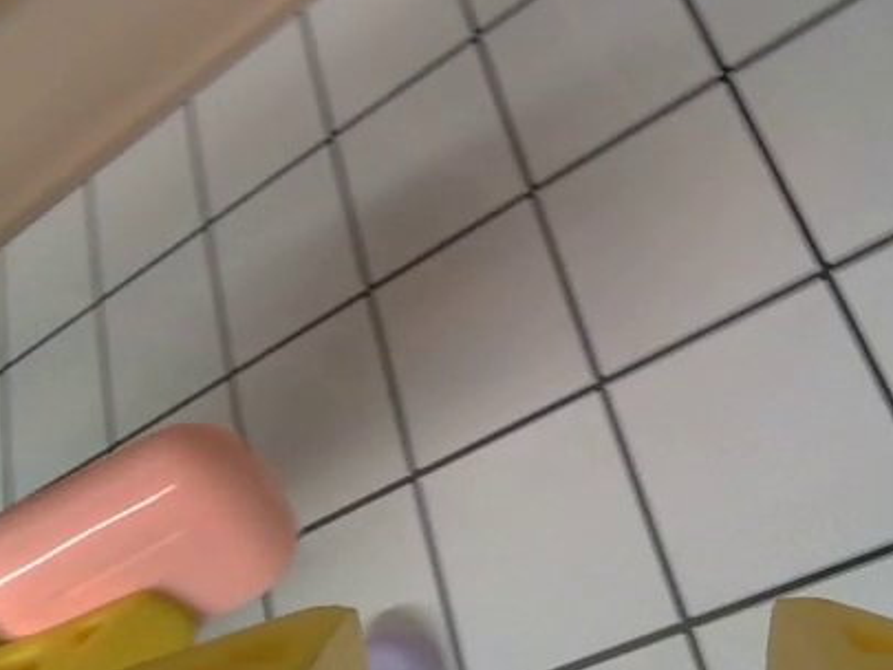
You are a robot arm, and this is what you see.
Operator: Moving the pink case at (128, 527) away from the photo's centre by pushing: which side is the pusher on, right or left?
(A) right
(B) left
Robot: (A) right
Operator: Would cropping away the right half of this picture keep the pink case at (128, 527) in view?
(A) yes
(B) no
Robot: (A) yes
